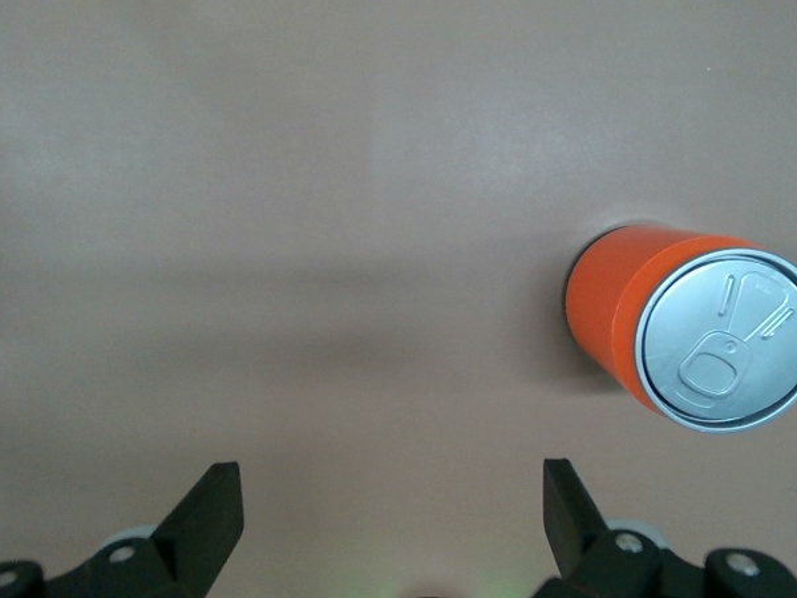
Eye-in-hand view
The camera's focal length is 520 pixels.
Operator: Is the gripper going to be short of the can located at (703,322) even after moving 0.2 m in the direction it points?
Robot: yes
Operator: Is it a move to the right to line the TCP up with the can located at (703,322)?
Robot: yes
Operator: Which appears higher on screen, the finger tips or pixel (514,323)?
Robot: pixel (514,323)
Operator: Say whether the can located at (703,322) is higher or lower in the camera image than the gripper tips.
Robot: higher
